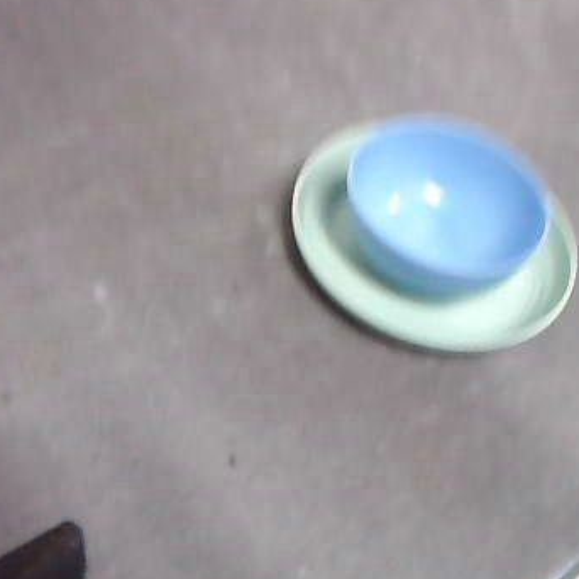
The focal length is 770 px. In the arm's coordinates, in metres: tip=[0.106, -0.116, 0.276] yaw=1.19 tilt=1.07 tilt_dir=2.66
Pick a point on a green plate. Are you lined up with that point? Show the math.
Green plate: pixel (512, 312)
Where the gripper would land, going straight down: below the picture
Error right in the picture ≈ 0.142 m
Error up in the picture ≈ 0.304 m
Picture right, in the arm's axes = (cos(yaw), sin(yaw)) = (cos(1.19), sin(1.19)) = (0.372, 0.928)
Picture up, in the arm's axes = (-sin(yaw), cos(yaw)) = (-0.928, 0.372)
Move = error right * picture right + error up * picture up = 0.142 * (0.372, 0.928) + 0.304 * (-0.928, 0.372) = (-0.229, 0.245) m
Goal = tip + move = (0.106, -0.116) + (-0.229, 0.245) = (-0.123, 0.129) m
Distance to move = sqrt((-0.229)^2 + 0.245^2) = 0.335 m
Lined up (within 0.02 m)? 0.335 >= 0.02, so no
